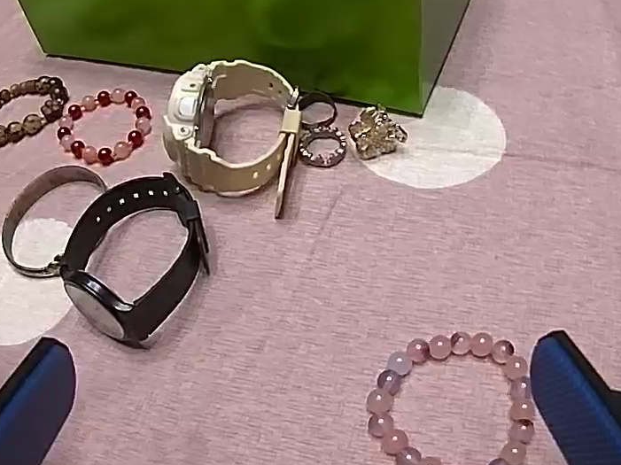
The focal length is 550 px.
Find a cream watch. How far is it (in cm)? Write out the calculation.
Pixel: (212, 81)
Opposite edges: (164, 117), (297, 136)
Size in pixels = √((297 − 164)² + (136 − 117)²) = 134 px
True size ≈ 5.8 cm
Depth = focal length × true size ÷ size in pixels = 550 × 5.8 ÷ 134 = 23.8 cm
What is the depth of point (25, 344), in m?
0.202
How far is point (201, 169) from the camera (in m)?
0.231
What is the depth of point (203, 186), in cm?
24.3
